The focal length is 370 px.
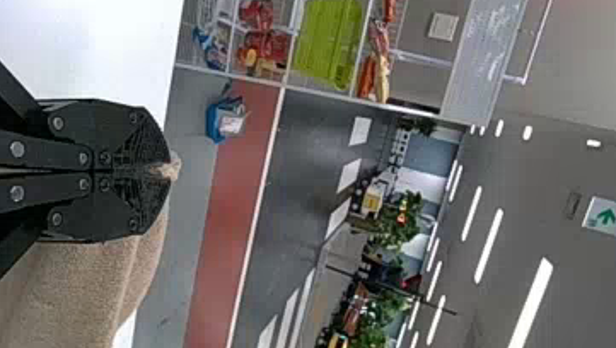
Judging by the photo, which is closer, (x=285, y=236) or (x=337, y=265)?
(x=285, y=236)

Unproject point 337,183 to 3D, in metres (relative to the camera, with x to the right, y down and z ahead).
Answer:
(0.513, 0.168, 6.684)

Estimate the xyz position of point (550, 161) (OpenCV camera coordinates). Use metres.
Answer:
(2.886, -0.153, 4.487)

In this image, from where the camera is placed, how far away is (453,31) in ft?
6.27

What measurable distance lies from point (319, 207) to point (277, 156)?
252.4cm

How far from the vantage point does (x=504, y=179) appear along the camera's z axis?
6.40 m

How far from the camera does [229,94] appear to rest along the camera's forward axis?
7.898 ft

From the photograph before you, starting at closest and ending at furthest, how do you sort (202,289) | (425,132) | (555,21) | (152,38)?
1. (152,38)
2. (555,21)
3. (202,289)
4. (425,132)

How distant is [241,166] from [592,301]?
2.81m

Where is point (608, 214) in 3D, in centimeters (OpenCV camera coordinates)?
(206.1, 27.6, 259.8)

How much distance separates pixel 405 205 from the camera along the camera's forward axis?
9.91 metres

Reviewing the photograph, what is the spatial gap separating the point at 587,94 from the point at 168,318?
267.4 centimetres

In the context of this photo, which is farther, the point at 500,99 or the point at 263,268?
the point at 263,268

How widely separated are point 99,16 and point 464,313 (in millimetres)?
7054

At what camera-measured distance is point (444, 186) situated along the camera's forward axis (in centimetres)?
1294.3

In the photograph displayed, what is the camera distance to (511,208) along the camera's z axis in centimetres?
552.8

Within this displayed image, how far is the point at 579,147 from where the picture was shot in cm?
380.0

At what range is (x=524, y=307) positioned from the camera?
3.89m

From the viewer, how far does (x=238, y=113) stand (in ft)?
7.38

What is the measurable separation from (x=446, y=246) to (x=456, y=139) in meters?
4.61

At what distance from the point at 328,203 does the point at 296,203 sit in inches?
76.31

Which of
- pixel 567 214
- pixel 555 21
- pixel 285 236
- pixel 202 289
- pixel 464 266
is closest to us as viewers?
pixel 555 21
